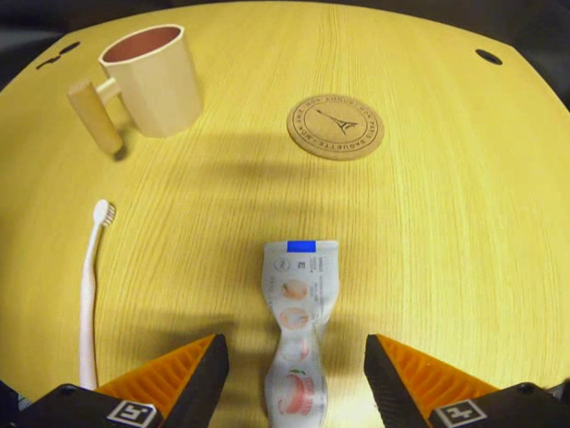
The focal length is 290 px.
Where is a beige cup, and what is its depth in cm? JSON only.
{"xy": [144, 61], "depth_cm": 17.5}
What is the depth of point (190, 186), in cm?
22.7
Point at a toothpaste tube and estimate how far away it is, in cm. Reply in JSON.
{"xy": [299, 274], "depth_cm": 17.7}
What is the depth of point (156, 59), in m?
0.181
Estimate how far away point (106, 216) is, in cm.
20.1
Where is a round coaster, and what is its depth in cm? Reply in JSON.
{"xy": [332, 122], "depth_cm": 25.8}
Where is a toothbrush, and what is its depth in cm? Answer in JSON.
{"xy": [104, 209], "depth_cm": 20.1}
